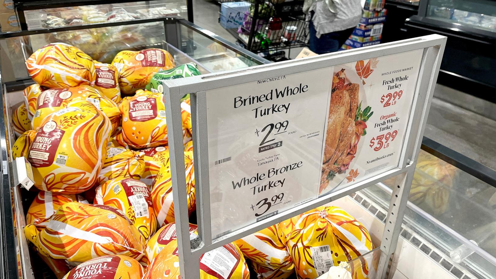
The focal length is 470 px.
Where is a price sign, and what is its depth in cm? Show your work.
Pixel: (304, 136)
Edge pixels: (210, 182), (415, 81)
Size in the image = sqrt((415 - 210)^2 + (182 - 81)^2) = 229 px
Actual size: about 47.4 cm
Distance from the camera = focal length * actual size / size in the image = 470 * 47.4 / 229 = 97.3 cm
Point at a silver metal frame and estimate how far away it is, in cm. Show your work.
Pixel: (276, 70)
Edge pixels: (173, 183), (431, 98)
Size in the image = sqrt((431 - 173)^2 + (183 - 98)^2) = 272 px
Actual size: about 53.6 cm
Distance from the camera = focal length * actual size / size in the image = 470 * 53.6 / 272 = 92.6 cm
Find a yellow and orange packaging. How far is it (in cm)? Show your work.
Pixel: (130, 202)
Edge pixels: (105, 182), (156, 225)
Size in the image = sqrt((156 - 105)^2 + (225 - 182)^2) = 67 px
Actual size: about 20.6 cm
Distance from the camera = focal length * actual size / size in the image = 470 * 20.6 / 67 = 144.5 cm
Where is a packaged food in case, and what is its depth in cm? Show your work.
Pixel: (86, 234)
Edge pixels: (24, 232), (142, 236)
Size in the image = sqrt((142 - 24)^2 + (236 - 232)^2) = 118 px
Actual size: about 31.4 cm
Distance from the camera = focal length * actual size / size in the image = 470 * 31.4 / 118 = 125.1 cm
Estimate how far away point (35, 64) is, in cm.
180.4
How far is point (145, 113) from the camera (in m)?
1.745
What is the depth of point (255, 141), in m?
0.916
